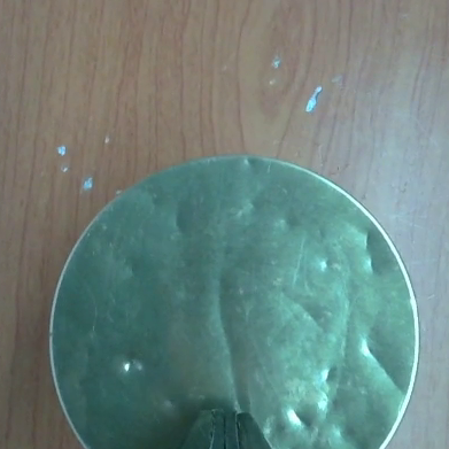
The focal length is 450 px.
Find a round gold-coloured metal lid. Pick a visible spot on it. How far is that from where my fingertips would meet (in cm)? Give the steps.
Where the fingertips would meet: pixel (225, 439), depth: about 9.5 cm
Round gold-coloured metal lid: pixel (234, 284), depth: about 10.0 cm
Forward = object depth - fingertip depth = 10.0 - 9.5 = 0.5 cm
Right of the fingertips: about 0.2 cm
Down from the fingertips: about -3.3 cm
Total distance = sqrt(forward^2 + right^2 + down^2) = sqrt(0.5^2 + 0.2^2 + (-3.3)^2) = 3.3 cm
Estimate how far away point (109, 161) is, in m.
0.16
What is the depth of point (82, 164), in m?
0.16
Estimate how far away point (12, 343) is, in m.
0.16
